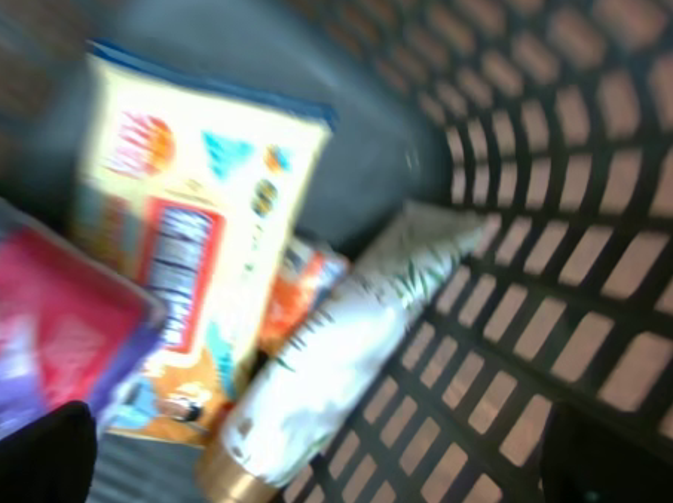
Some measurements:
- Is the pointing axis of your fingers within 3.6 cm of the yellow snack bag near (x=204, y=150)? Write 1 for yes and 0 for no.
- 0
- For alignment with the basket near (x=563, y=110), what lateral step should the arm take (cm)? Use a full sentence.
- The side-to-side move that centers the gripper on the basket is 11 cm to the right.
- 10 cm forward along the gripper axis — would that still leave it short of the basket? Write 1 for yes and 0 for no.
- 1
